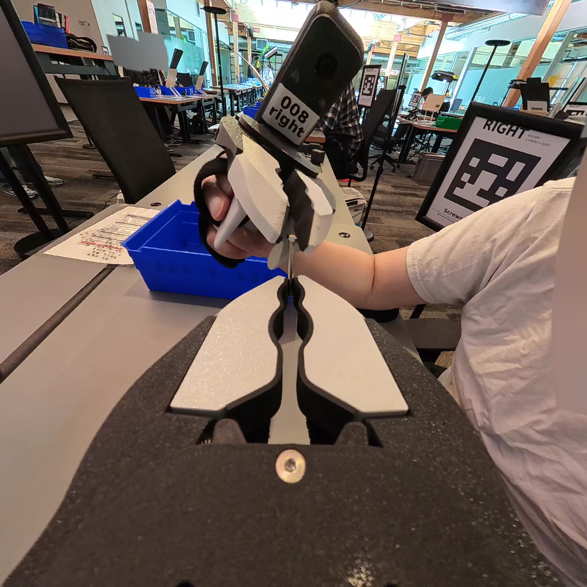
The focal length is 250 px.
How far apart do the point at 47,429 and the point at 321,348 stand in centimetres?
36.9

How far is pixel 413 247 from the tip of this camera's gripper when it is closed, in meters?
0.304

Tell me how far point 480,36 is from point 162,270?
25.772ft

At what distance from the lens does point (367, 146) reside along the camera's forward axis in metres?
1.933

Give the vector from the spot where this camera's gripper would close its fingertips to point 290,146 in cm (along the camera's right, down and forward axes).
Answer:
(-0.2, -11.7, 6.5)

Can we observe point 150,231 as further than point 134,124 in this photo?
No

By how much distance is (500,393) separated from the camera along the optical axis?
0.299 meters

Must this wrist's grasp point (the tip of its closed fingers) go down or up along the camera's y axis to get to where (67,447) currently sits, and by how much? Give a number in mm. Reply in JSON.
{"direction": "down", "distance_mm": 173}

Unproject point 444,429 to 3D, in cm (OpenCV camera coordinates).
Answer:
(3.7, 3.3, 6.0)

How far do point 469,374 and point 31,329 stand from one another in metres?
0.658

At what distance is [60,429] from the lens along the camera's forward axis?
27.7cm

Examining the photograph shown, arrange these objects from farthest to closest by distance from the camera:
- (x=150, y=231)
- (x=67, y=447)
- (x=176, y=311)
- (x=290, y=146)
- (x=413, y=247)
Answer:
(x=150, y=231)
(x=176, y=311)
(x=413, y=247)
(x=67, y=447)
(x=290, y=146)

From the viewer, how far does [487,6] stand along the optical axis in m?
4.174

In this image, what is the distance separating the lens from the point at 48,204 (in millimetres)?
761

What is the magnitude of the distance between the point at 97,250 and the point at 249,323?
629 mm

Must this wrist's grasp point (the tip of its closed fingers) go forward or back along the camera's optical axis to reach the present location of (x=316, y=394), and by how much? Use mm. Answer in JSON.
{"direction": "back", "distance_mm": 76}

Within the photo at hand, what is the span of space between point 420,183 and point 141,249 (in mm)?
4333

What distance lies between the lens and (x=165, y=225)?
50.1 centimetres

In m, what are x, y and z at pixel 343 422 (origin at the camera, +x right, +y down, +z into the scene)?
(0.013, 0.035, 0.066)

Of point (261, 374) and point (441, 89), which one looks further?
point (441, 89)

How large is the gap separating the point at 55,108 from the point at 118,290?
26.27 inches

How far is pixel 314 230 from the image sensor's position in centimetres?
12.4

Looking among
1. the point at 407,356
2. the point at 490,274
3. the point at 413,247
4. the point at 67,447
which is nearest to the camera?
the point at 407,356

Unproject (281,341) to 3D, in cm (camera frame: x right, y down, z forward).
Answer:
(-2.0, 7.8, 40.3)

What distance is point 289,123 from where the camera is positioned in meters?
0.204

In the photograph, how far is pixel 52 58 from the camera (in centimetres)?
173.1

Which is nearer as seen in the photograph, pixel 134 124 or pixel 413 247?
pixel 413 247
